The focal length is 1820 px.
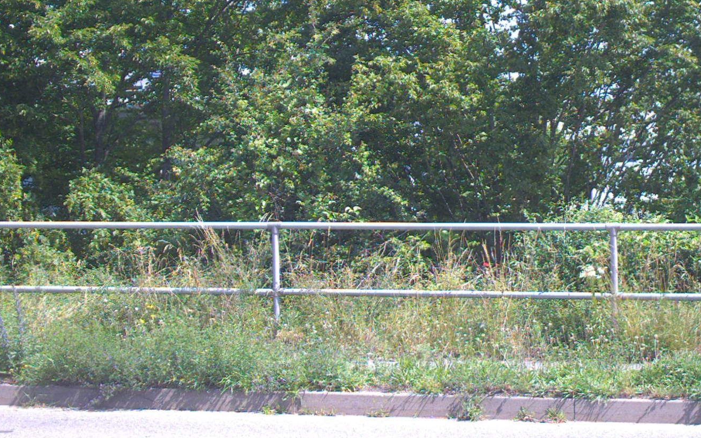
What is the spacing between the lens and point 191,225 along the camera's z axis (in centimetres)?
1993

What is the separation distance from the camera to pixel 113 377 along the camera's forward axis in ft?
43.8

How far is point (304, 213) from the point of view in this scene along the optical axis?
17.8m

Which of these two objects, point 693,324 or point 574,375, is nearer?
point 574,375

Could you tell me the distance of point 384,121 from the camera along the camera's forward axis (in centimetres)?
1747

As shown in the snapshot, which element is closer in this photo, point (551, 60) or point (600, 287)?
point (600, 287)

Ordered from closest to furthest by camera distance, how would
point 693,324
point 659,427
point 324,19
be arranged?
1. point 659,427
2. point 693,324
3. point 324,19

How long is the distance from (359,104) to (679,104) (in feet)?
12.6

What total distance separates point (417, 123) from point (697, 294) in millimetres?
3998

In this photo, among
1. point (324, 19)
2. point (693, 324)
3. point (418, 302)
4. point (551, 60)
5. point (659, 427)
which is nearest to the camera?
point (659, 427)

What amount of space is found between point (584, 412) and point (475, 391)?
80 centimetres

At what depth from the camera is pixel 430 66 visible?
57.8 feet

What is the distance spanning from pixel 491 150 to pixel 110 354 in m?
5.99

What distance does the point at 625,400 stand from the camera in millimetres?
12593

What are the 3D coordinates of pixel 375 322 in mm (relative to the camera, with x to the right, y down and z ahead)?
(221, 903, 16034)

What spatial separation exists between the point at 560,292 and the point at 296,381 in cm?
385

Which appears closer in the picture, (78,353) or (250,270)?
(78,353)

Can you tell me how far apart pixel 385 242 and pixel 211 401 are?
478cm

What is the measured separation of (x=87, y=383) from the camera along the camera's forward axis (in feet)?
44.2

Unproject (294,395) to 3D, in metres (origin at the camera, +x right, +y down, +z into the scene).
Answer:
(-0.40, 1.26, 13.14)

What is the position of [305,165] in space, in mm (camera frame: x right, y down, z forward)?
(-442, -520, 17734)

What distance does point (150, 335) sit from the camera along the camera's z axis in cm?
1365

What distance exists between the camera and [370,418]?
42.5 feet
